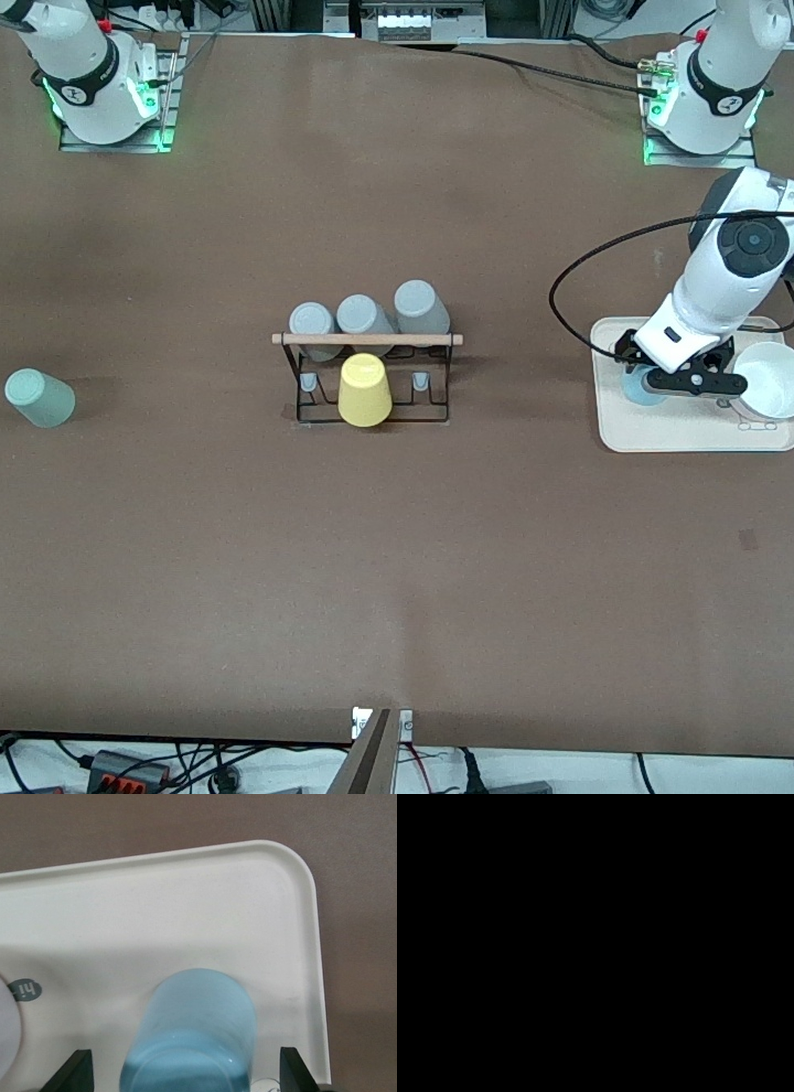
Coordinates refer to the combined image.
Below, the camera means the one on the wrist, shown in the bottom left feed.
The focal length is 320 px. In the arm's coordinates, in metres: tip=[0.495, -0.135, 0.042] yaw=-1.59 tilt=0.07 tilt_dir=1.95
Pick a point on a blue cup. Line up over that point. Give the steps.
Blue cup: at (189, 1050)
Going straight down, the gripper lands at: (188, 1054)
Offset right in the picture: about 0.007 m
Offset up in the picture: about 0.020 m
Picture right, in the arm's axes = (cos(yaw), sin(yaw)) = (cos(-1.59), sin(-1.59)) = (-0.019, -1.000)
Picture up, in the arm's axes = (-sin(yaw), cos(yaw)) = (1.000, -0.019)
Move = offset right * picture right + offset up * picture up = 0.007 * (-0.019, -1.000) + 0.020 * (1.000, -0.019) = (0.020, -0.007) m
New position = tip + move = (0.495, -0.135) + (0.020, -0.007) = (0.515, -0.142) m
Distance to move = sqrt(0.020^2 + (-0.007)^2) = 0.021 m
Lined up already (within 0.02 m)? 0.021 >= 0.02, so no
